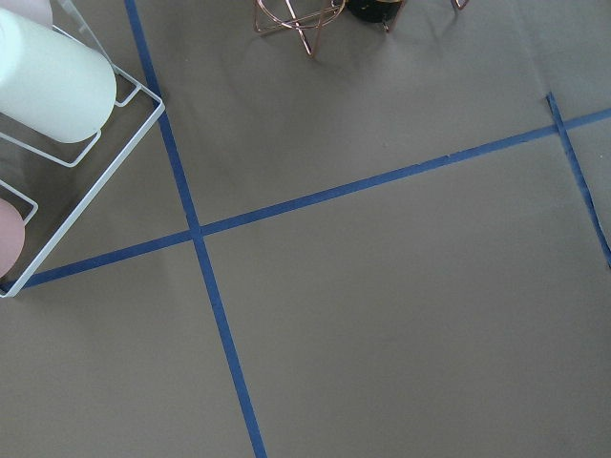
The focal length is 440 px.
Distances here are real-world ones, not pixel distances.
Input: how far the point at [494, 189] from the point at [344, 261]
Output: Approx. 177 mm
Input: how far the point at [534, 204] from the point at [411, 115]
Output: Approx. 159 mm
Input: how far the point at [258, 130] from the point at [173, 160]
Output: Approx. 88 mm
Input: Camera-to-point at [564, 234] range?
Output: Approx. 467 mm
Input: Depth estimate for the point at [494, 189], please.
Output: Approx. 464 mm
